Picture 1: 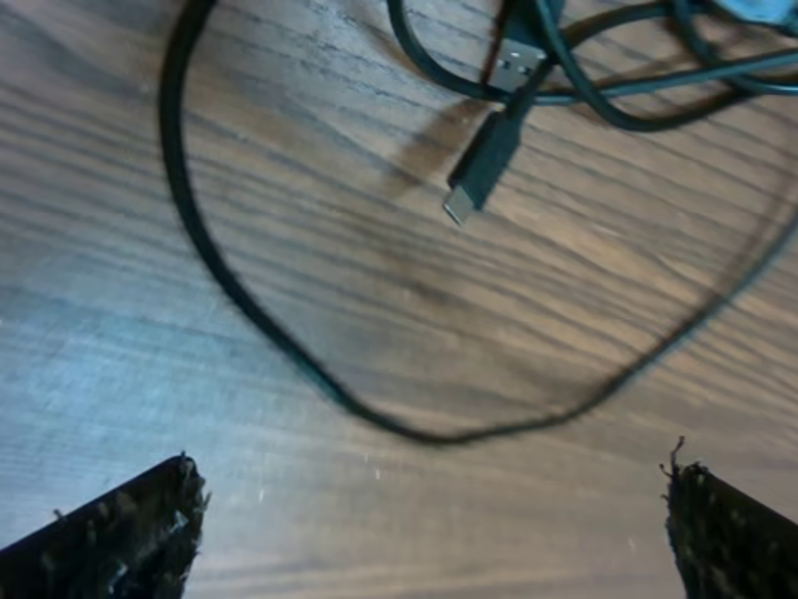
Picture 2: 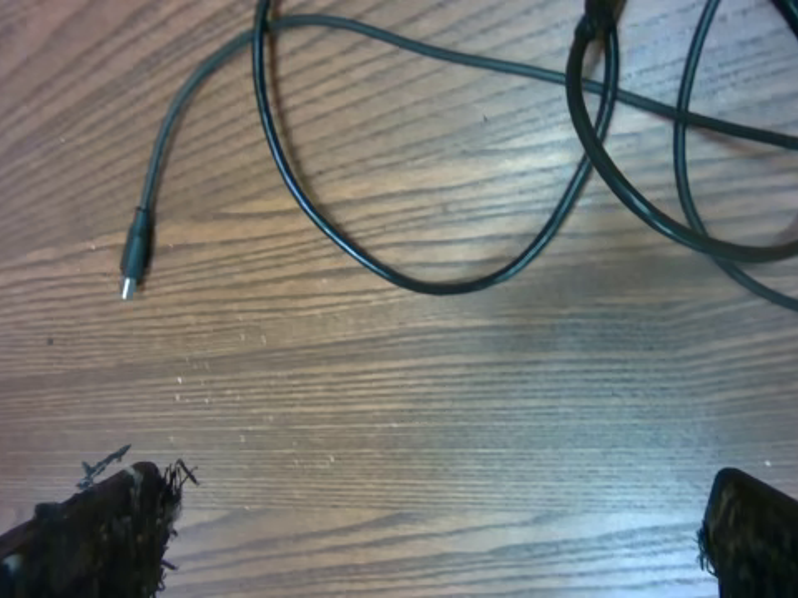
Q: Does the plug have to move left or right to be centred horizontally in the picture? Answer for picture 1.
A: left
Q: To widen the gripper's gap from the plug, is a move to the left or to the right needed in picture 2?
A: right
